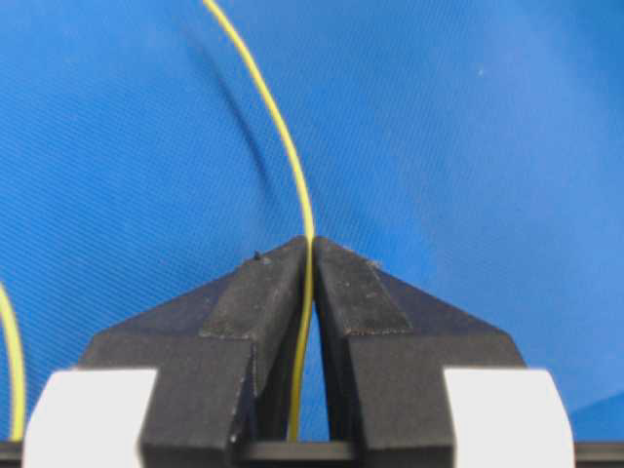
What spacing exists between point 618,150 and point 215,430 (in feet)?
0.58

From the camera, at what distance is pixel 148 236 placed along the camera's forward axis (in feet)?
0.57

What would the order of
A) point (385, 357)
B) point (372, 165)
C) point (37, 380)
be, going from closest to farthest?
point (385, 357)
point (37, 380)
point (372, 165)

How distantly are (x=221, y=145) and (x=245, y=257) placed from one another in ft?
0.11

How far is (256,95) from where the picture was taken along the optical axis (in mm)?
189

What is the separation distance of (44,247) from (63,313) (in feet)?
0.06

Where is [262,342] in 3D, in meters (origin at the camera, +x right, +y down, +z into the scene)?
(-0.006, 0.017, 0.093)

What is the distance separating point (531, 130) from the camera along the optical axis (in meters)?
0.20

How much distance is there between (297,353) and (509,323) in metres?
0.07

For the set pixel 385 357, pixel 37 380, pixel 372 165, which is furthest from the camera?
pixel 372 165

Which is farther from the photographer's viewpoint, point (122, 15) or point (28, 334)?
point (122, 15)

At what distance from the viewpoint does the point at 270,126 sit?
18.7cm

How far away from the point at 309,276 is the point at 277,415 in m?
0.04

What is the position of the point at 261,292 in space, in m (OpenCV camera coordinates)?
(-0.007, 0.012, 0.115)

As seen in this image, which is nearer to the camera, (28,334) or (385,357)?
(385,357)

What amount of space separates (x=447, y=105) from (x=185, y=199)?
8.6 centimetres

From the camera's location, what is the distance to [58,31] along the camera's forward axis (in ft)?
0.62

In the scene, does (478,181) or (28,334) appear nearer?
(28,334)

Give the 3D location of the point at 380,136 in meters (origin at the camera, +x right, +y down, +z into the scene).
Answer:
(0.025, -0.029, 0.191)

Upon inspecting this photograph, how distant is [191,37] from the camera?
0.19 meters

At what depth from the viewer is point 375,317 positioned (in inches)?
3.96

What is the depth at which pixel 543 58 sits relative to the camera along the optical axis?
7.93 inches

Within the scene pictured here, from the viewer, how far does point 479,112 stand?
0.642ft
